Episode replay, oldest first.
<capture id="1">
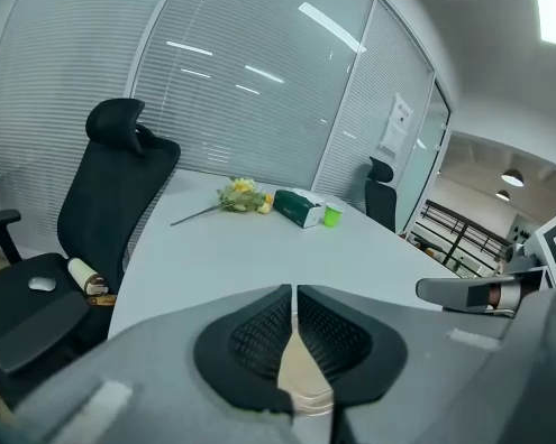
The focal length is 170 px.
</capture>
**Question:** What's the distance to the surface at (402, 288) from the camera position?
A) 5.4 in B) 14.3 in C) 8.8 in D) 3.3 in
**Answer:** B

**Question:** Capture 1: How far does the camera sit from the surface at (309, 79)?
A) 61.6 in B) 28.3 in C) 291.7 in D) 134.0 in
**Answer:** B

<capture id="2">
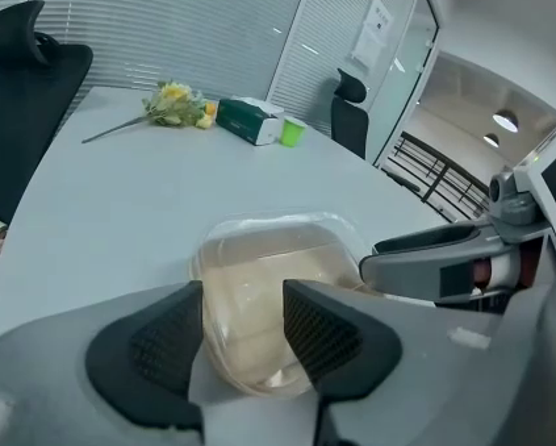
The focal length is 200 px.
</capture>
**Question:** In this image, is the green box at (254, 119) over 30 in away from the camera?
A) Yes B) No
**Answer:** B

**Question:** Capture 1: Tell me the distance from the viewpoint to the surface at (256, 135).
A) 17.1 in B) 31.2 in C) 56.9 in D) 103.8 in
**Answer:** B

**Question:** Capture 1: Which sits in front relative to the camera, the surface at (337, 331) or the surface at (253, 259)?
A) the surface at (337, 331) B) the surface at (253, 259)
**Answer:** A

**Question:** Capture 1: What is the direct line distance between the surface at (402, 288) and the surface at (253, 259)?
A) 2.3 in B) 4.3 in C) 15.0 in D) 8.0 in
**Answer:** C

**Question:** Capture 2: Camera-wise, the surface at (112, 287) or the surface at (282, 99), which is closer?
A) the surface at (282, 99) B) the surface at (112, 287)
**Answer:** B

